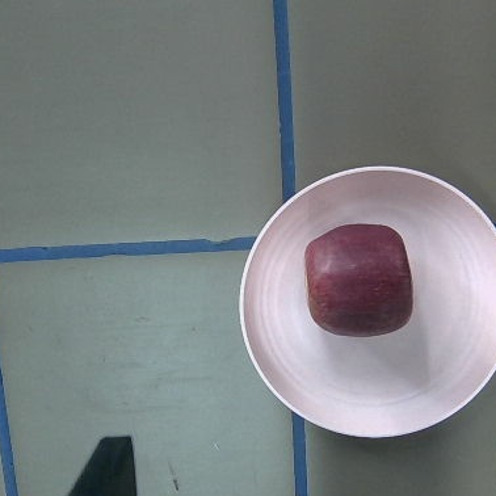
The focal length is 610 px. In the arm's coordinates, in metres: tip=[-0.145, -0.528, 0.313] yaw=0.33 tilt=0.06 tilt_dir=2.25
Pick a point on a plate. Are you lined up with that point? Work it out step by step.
Plate: at (400, 382)
Going straight down, the gripper lands at: (307, 305)
Offset right in the image ≈ 0.072 m
Offset up in the image ≈ -0.069 m
Image right, in the arm's axes = (cos(yaw), sin(yaw)) = (cos(0.33), sin(0.33)) = (0.946, 0.324)
Image up, in the arm's axes = (-sin(yaw), cos(yaw)) = (-0.324, 0.946)
Move = offset right × image right + offset up × image up = 0.072 × (0.946, 0.324) + (-0.069) × (-0.324, 0.946) = (0.090, -0.042) m
Target = tip + move = (-0.145, -0.528) + (0.090, -0.042) = (-0.055, -0.570) m
Length of the move = √(0.090² + (-0.042)²) = 0.099 m
Lined up (within 0.02 m)? 0.099 ≥ 0.02, so no
